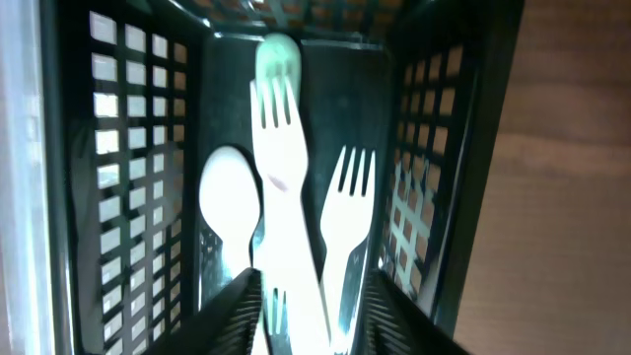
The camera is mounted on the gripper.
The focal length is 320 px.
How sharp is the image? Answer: Slightly blurry
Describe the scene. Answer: A black basket with grid-like sides holds several pale utensils, including forks and a spoon, along with a light green one. Dark gripper fingers reach in from the bottom edge, and a brown surface is visible on the right.
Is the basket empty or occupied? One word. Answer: Occupied
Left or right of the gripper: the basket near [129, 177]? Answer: left
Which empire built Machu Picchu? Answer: The Inca Empire
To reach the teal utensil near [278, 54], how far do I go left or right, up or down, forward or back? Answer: 17 millimetres left, 60 millimetres up and 92 millimetres forward
